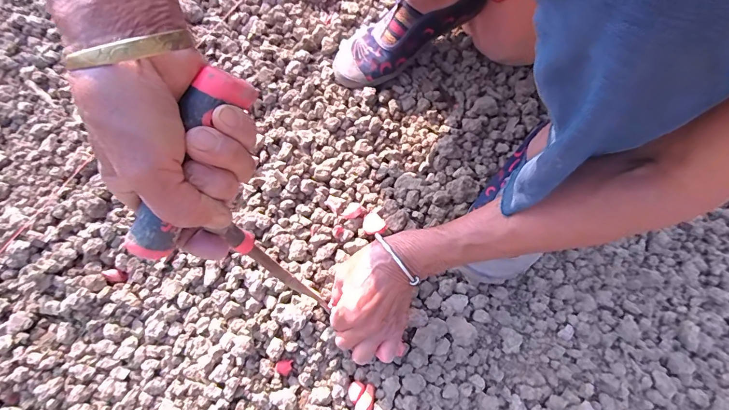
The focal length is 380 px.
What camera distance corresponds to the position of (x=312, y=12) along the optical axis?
23.79 inches

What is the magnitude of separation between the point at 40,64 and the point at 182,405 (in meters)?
0.54

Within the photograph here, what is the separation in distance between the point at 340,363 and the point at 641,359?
0.32m

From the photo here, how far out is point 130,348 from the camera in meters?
0.41

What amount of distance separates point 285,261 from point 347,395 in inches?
6.37

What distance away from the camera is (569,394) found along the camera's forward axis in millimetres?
404

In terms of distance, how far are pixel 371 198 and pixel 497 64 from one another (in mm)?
288

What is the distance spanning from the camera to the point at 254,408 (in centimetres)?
38.8

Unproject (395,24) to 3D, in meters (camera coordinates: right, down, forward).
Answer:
(0.041, -0.242, 0.511)

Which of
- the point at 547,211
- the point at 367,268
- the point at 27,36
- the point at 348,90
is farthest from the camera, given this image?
the point at 27,36

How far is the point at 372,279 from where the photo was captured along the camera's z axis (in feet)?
1.18

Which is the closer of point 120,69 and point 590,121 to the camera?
point 120,69

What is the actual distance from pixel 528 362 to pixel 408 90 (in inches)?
14.96

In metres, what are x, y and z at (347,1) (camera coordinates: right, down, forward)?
(-0.027, -0.326, 0.612)

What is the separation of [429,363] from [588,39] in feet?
1.14

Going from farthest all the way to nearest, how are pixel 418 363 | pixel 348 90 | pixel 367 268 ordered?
pixel 348 90 → pixel 418 363 → pixel 367 268

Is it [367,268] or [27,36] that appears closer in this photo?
[367,268]

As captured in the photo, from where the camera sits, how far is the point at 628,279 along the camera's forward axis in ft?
1.48

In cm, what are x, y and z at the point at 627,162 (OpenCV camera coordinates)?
(18.7, -3.0, 27.1)

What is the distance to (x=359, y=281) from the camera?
14.34 inches

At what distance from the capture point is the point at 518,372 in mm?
412

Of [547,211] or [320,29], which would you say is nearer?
[547,211]

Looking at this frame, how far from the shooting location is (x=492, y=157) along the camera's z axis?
0.51 metres
